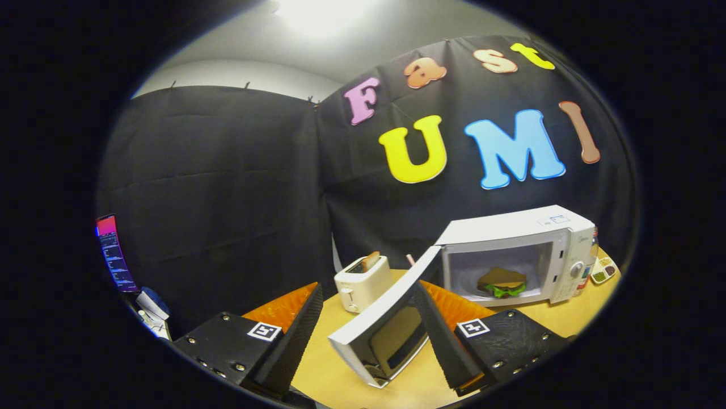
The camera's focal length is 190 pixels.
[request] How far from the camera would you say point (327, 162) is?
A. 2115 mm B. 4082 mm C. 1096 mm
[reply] C
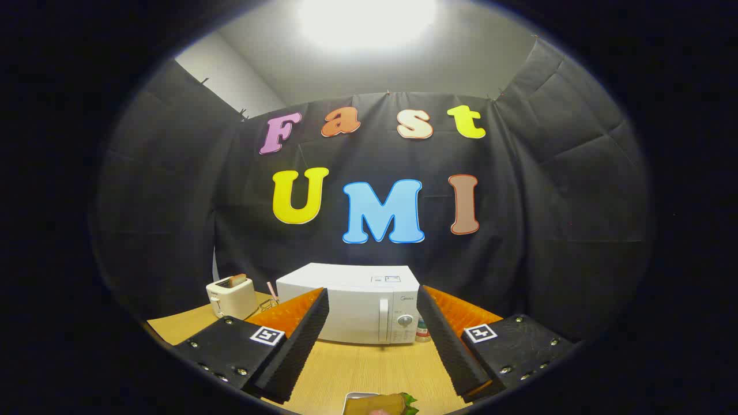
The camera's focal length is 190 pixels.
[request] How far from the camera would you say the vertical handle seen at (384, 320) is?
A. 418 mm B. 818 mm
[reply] A
